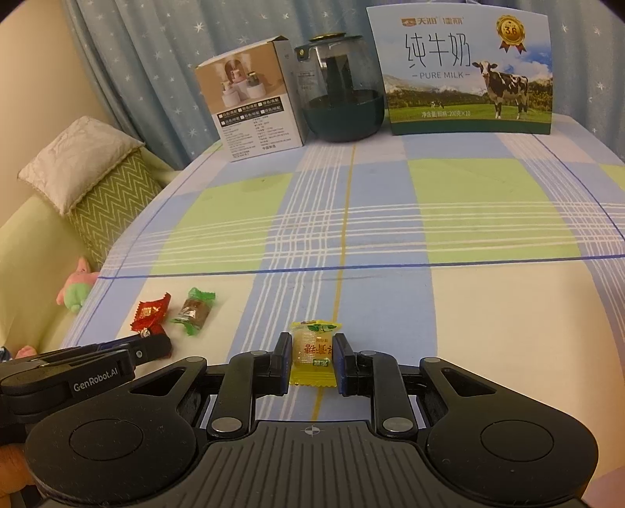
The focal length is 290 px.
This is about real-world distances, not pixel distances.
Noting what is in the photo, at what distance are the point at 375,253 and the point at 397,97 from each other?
0.869ft

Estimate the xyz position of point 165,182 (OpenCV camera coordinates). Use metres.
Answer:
(-0.611, -0.370, 1.090)

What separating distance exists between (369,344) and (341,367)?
3.75 inches

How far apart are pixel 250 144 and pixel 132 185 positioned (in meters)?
0.777

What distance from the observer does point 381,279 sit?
0.221m

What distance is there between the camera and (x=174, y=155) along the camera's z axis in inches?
46.38

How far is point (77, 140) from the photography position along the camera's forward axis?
0.804 metres

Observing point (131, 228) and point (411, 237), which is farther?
point (131, 228)

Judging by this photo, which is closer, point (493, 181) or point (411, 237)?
point (411, 237)

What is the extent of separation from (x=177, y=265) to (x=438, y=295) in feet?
0.870

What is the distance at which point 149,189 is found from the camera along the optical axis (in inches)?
39.40

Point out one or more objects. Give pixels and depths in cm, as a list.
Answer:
- yellow candy [312,353]: 13.4 cm

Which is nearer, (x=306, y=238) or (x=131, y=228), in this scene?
(x=306, y=238)

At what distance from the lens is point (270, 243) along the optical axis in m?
0.287

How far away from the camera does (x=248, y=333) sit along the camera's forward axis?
8.65 inches

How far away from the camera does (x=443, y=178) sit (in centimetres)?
29.1

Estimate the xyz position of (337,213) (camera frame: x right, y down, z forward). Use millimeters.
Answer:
(27, -57, 291)

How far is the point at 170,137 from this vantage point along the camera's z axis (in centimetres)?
110.9
